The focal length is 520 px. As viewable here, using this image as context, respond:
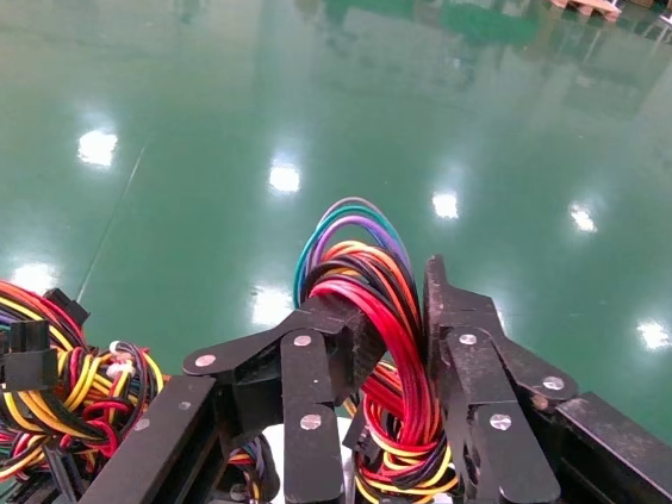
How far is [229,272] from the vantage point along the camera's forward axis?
1.51 meters

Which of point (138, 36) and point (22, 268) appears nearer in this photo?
point (22, 268)

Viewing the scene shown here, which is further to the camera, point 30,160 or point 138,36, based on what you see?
point 138,36

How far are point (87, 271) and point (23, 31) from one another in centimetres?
141.1

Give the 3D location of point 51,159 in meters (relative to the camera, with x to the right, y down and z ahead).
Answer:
(-0.894, -0.293, 1.708)

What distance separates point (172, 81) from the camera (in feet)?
7.22

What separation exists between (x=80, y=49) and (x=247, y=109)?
74.3 cm

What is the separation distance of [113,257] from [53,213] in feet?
0.80

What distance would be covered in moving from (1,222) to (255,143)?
86.3 cm

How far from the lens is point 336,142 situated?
212.4 cm

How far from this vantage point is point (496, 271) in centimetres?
177.3

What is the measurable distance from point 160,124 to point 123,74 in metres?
0.38

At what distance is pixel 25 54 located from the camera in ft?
6.95

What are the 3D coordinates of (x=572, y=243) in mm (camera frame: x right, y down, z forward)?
(923, -33, 1963)

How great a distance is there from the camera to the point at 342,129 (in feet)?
7.23

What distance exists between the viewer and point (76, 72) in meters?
2.10

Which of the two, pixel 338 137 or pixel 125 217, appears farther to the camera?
pixel 338 137

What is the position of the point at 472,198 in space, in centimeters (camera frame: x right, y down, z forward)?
(54.5, -21.3, 204.3)

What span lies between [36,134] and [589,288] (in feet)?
6.42

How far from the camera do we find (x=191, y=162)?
1837 millimetres

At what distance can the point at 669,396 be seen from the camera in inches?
59.25
